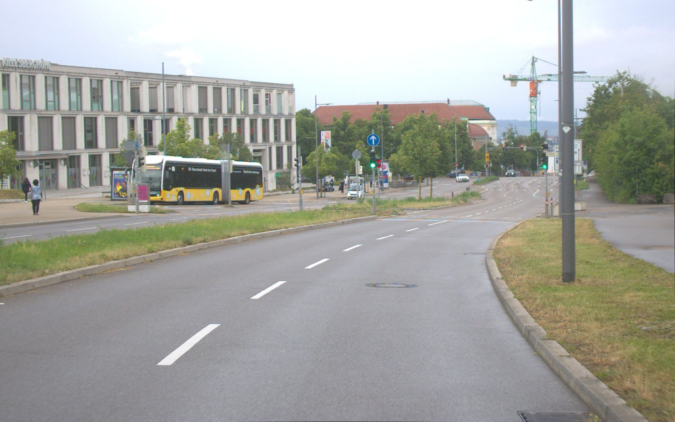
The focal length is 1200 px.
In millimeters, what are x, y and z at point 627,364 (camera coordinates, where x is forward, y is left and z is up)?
(9833, -2388, -1281)

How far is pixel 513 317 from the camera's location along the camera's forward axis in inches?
571

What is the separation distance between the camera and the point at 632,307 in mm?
14026

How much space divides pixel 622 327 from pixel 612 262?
10049 mm

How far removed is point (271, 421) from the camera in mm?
8078

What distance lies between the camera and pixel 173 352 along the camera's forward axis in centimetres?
1125

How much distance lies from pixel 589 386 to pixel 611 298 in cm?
657

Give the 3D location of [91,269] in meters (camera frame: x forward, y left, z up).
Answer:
(19.92, 4.03, -1.04)

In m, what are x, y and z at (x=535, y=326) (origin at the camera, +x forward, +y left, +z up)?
(12.75, -2.12, -1.25)

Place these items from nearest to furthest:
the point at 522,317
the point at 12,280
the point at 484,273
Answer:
the point at 522,317 → the point at 12,280 → the point at 484,273

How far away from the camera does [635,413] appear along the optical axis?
7.74 metres

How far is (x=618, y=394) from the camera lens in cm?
853

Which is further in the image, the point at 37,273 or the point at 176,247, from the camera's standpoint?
the point at 176,247

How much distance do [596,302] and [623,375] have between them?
5.73m

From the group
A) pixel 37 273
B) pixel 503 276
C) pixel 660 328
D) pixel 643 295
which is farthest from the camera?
pixel 503 276

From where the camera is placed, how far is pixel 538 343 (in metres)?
11.9

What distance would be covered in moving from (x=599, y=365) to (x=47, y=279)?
10.1m

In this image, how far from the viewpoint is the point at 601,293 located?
15.9 m

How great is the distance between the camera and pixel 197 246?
88.9 feet

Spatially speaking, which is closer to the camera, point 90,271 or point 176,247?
point 90,271

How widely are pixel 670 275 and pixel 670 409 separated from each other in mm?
11024

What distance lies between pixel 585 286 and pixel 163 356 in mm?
7991

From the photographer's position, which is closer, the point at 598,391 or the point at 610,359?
the point at 598,391
